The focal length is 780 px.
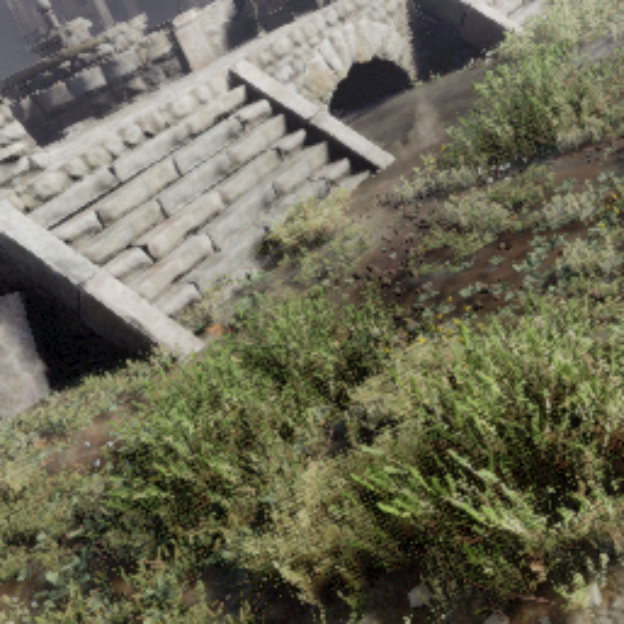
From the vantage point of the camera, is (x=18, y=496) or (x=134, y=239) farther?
(x=134, y=239)

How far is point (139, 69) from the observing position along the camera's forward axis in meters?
12.6

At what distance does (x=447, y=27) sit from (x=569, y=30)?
252 cm

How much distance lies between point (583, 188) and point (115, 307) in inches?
162

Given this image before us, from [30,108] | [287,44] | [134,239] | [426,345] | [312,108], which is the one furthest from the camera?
[30,108]

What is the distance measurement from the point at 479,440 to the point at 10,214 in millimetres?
5566

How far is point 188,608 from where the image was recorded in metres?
3.84

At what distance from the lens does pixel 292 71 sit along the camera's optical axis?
10.5m

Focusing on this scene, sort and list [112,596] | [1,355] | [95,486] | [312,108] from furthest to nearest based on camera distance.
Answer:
[312,108] → [1,355] → [95,486] → [112,596]

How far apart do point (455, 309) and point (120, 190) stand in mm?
4250

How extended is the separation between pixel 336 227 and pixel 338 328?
2.05 meters

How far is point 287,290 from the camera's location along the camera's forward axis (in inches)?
285

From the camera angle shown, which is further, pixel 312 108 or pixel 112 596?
pixel 312 108

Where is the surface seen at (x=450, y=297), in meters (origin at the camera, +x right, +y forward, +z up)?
(0.99, 5.47, 0.09)

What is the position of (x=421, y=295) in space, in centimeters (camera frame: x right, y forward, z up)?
(83, 574, 11)

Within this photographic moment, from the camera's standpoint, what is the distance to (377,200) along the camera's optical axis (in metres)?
8.25

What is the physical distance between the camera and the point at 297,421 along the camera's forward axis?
15.4ft

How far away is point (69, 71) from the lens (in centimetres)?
1375

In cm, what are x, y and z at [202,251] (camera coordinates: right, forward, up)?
(-107, 795, 59)

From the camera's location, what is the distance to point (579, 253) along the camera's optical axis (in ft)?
17.4

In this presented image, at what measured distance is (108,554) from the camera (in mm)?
4609

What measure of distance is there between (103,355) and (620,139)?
515cm

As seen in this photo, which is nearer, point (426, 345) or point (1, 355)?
point (426, 345)
